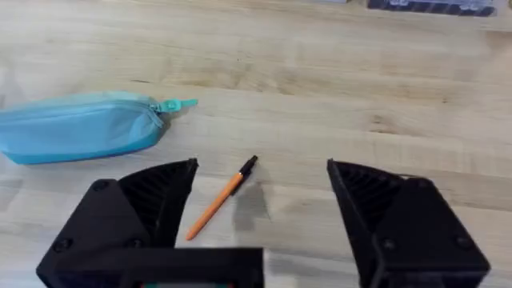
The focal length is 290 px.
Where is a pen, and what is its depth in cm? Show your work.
Pixel: (237, 178)
Edges: (185, 238), (257, 156)
Span in the image = sqrt((257 - 185)**2 + (238 - 156)**2) = 109 px
Real span ~ 14.8 cm
Distance from the camera = focal length * real span / span in the image = 290 * 14.8 / 109 = 39.4 cm
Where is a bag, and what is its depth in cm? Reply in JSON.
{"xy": [91, 125], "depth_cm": 36.1}
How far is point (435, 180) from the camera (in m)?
0.401
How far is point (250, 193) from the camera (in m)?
0.408
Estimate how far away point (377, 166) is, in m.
0.409
